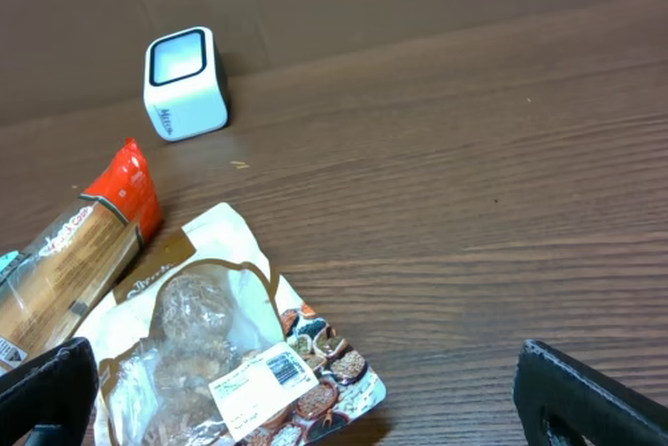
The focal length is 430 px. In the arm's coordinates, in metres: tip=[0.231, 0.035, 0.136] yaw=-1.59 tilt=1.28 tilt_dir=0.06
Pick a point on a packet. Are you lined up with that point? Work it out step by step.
Packet: pixel (229, 368)
Where the gripper would land if lowered straight down: below the image
Offset right in the image ≈ -0.074 m
Offset up in the image ≈ 0.070 m
Image right, in the arm's axes = (cos(yaw), sin(yaw)) = (cos(-1.59), sin(-1.59)) = (-0.019, -1.000)
Image up, in the arm's axes = (-sin(yaw), cos(yaw)) = (1.000, -0.019)
Move = offset right · image right + offset up · image up = -0.074 · (-0.019, -1.000) + 0.070 · (1.000, -0.019) = (0.071, 0.073) m
Goal = tip + move = (0.231, 0.035) + (0.071, 0.073) = (0.302, 0.108) m
Length of the move = √(0.071² + 0.073²) = 0.102 m
Lined up (within 0.02 m)? 0.102 ≥ 0.02, so no
